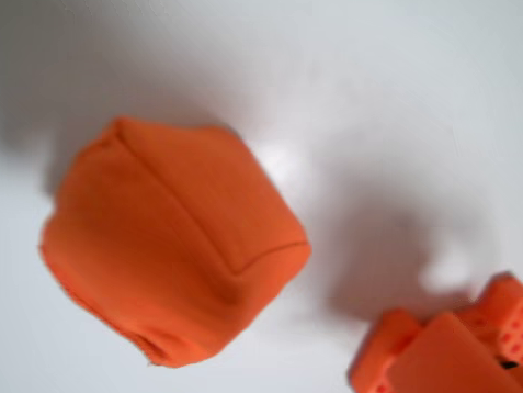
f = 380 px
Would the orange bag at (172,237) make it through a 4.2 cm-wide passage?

No

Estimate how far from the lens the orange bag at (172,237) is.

I'd say 9.7 cm.

